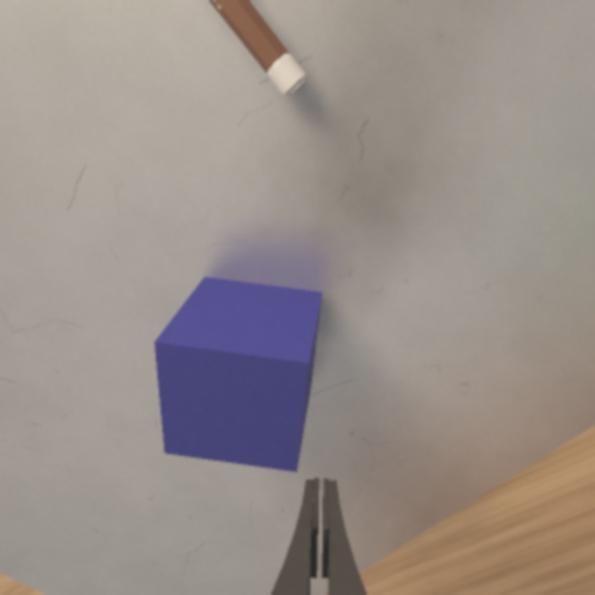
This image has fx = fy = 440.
Looking at this frame, how far are the fingertips from the block @ (238,372)?
1. 12 mm
2. 23 mm
3. 47 mm
Answer: 3
